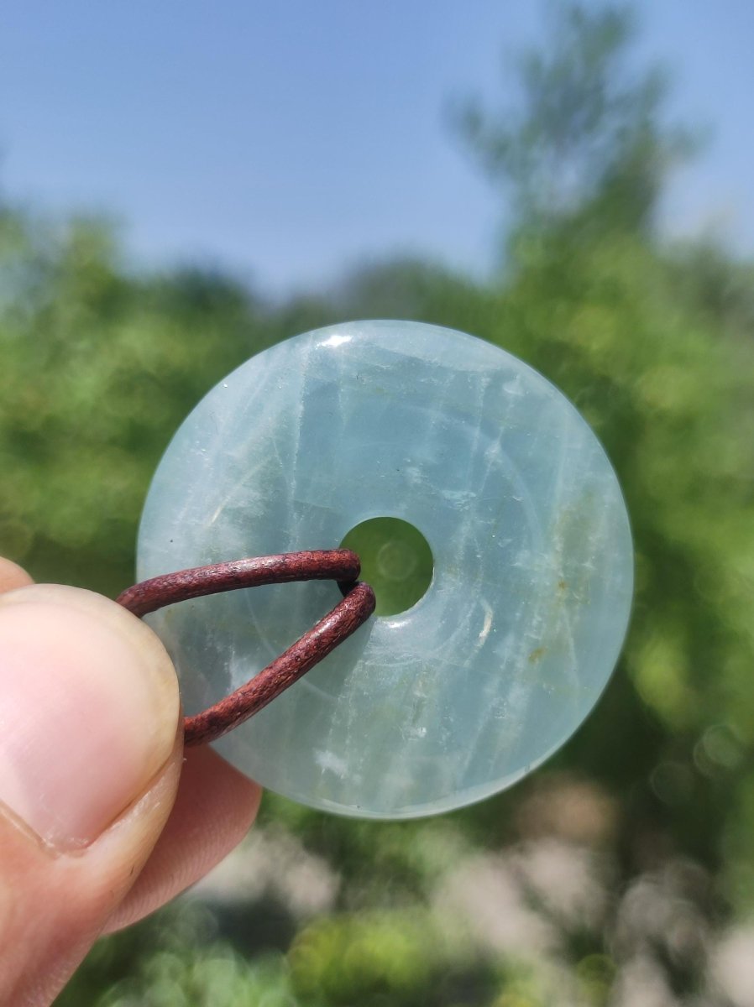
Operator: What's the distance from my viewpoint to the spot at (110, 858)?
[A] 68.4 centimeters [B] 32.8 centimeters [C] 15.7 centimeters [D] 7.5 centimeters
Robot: D
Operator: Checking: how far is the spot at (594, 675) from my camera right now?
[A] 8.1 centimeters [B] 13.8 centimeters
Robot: A
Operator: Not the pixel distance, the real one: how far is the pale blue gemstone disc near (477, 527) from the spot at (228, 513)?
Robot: 2.0 centimeters.
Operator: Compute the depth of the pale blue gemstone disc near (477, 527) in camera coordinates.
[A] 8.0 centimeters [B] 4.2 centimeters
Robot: A
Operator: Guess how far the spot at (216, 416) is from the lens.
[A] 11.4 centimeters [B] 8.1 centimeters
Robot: B
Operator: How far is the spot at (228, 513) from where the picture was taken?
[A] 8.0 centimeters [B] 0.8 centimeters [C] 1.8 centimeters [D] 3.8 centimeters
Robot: A
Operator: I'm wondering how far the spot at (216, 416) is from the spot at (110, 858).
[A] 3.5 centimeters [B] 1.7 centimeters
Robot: A
